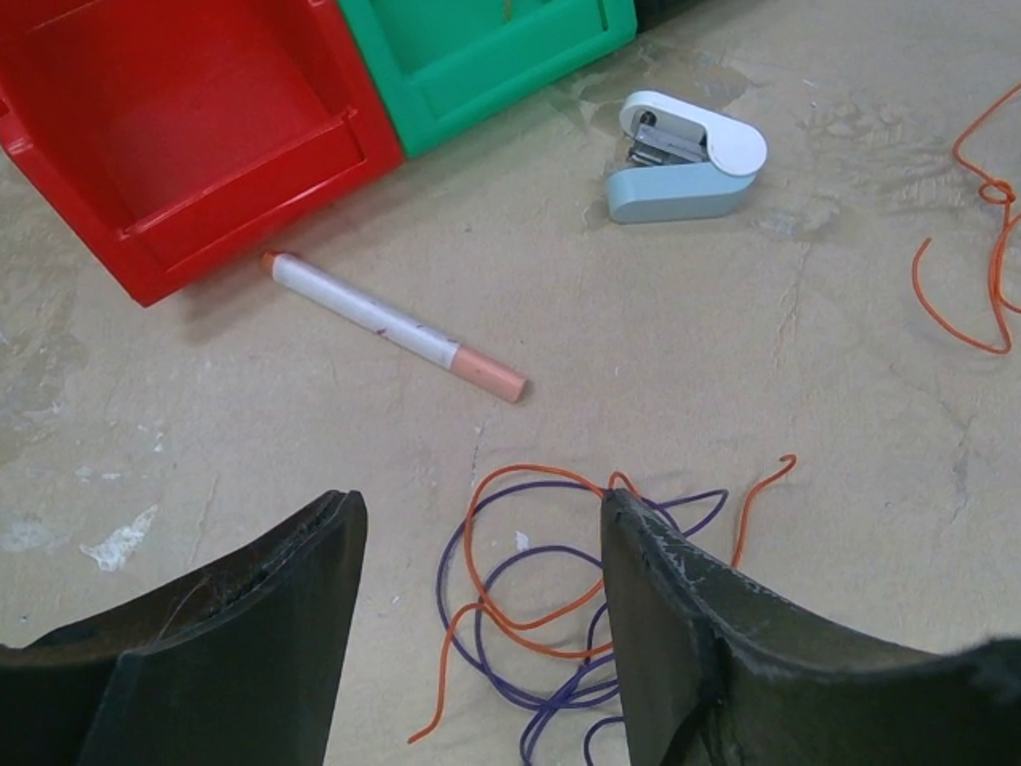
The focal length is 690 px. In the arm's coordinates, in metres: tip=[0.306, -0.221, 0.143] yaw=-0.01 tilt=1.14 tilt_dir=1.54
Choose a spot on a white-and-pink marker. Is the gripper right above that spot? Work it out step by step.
White-and-pink marker: pixel (287, 267)
Going straight down, the gripper lands at: (478, 553)
Gap right in the image: about -0.083 m
Gap up in the image: about 0.114 m
Image right, in the arm's axes = (cos(yaw), sin(yaw)) = (cos(-0.01), sin(-0.01)) = (1.000, -0.010)
Image up, in the arm's axes = (-sin(yaw), cos(yaw)) = (0.010, 1.000)
Move = gap right * image right + gap up * image up = -0.083 * (1.000, -0.010) + 0.114 * (0.010, 1.000) = (-0.082, 0.115) m
New position = tip + move = (0.306, -0.221) + (-0.082, 0.115) = (0.224, -0.106) m
Distance to move = sqrt((-0.082)^2 + 0.115^2) = 0.141 m
Lined up (within 0.02 m)? 0.141 >= 0.02, so no
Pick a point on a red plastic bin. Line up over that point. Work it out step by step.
Red plastic bin: pixel (189, 120)
Going straight down, the gripper lands at: (478, 553)
Gap right in the image: about -0.137 m
Gap up in the image: about 0.190 m
Image right, in the arm's axes = (cos(yaw), sin(yaw)) = (cos(-0.01), sin(-0.01)) = (1.000, -0.010)
Image up, in the arm's axes = (-sin(yaw), cos(yaw)) = (0.010, 1.000)
Move = gap right * image right + gap up * image up = -0.137 * (1.000, -0.010) + 0.190 * (0.010, 1.000) = (-0.135, 0.191) m
New position = tip + move = (0.306, -0.221) + (-0.135, 0.191) = (0.171, -0.030) m
Distance to move = sqrt((-0.135)^2 + 0.191^2) = 0.234 m
Lined up before the move (within 0.02 m)? 0.234 >= 0.02, so no
